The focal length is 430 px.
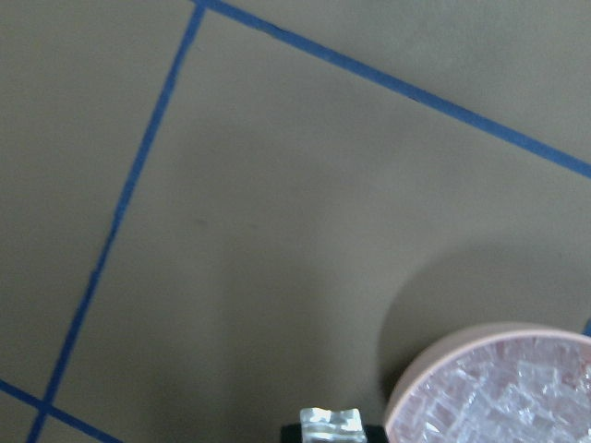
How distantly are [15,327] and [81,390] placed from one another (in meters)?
0.087

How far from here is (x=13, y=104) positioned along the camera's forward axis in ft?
1.249

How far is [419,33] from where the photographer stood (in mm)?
341

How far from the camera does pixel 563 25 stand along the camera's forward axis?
33.0 cm

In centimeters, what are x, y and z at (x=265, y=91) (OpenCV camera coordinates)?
(-2.6, -10.8, 35.8)

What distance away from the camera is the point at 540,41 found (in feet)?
1.092

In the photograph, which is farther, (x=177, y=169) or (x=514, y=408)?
(x=177, y=169)

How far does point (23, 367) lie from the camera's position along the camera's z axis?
1.337 feet

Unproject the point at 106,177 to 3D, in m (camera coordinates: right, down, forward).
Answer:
(-0.169, -0.038, 0.379)

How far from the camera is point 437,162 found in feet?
1.149

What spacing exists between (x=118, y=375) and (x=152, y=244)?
13.0 centimetres

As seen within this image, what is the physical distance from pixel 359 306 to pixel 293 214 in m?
0.098

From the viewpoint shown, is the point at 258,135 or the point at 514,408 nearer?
the point at 514,408

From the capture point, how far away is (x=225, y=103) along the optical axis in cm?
36.2

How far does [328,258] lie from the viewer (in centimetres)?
36.7

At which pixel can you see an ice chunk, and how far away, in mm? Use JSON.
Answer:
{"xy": [332, 425], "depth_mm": 152}

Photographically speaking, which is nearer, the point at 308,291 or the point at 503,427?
the point at 503,427

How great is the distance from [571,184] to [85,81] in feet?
1.364
